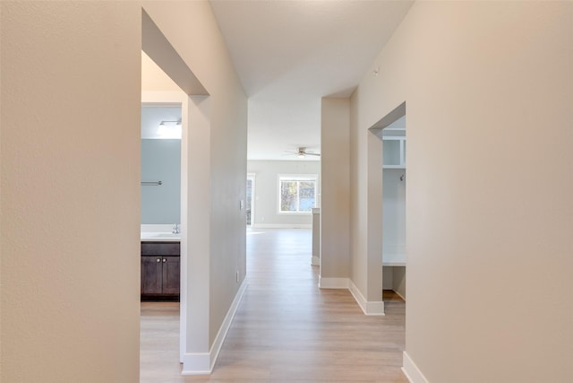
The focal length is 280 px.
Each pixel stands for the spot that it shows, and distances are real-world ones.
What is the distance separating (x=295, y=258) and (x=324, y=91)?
3.47 metres

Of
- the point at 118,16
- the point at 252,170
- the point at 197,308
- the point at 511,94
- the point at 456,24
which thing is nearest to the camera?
the point at 118,16

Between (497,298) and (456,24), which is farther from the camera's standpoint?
(456,24)

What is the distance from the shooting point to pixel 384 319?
9.75ft

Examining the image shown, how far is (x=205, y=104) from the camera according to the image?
6.68 ft

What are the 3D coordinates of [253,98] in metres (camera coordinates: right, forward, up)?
(-0.46, 3.97, 1.31)

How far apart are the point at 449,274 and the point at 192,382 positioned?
1.81 meters

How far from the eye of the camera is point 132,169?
1.02 metres

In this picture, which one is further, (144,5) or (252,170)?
(252,170)

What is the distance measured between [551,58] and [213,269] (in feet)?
7.12

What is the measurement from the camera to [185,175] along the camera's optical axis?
80.4 inches

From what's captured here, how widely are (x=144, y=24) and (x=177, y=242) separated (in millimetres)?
2696

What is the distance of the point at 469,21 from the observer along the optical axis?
136 cm

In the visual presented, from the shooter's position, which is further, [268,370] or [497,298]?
[268,370]

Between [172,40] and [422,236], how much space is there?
1.83 meters

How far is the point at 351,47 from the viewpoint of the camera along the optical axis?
2.58 m

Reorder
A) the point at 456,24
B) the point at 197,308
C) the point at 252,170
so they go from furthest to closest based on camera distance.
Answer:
the point at 252,170 → the point at 197,308 → the point at 456,24

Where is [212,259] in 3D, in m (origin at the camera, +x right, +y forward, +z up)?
(-0.56, 2.15, -0.52)

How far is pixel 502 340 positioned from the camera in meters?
1.15

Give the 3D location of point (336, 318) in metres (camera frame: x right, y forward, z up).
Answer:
(0.53, 2.98, -1.34)

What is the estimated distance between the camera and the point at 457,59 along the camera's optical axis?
1.47 meters

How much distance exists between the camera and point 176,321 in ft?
9.73

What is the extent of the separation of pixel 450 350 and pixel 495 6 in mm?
1659
